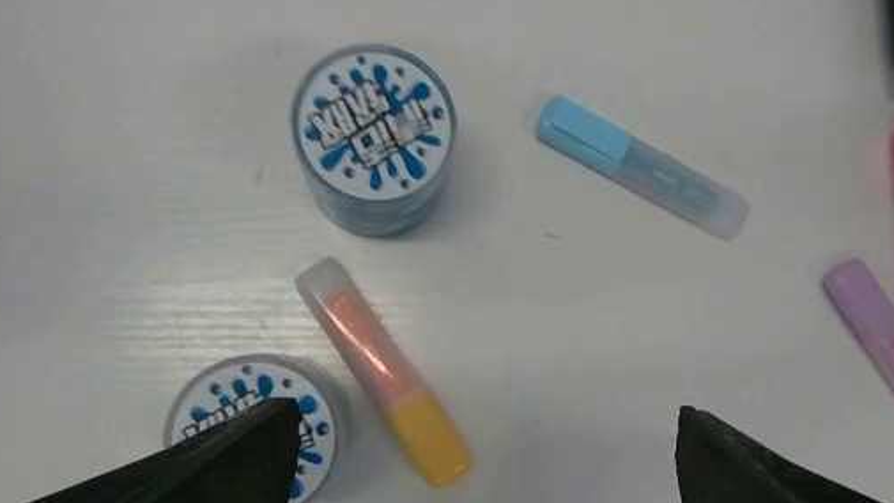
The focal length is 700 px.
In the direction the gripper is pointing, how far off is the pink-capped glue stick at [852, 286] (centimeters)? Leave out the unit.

17.1

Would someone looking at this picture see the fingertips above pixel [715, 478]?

yes

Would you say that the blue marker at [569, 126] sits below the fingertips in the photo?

no

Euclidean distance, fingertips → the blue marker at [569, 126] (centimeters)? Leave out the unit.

22.5

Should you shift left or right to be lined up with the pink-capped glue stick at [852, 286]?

right

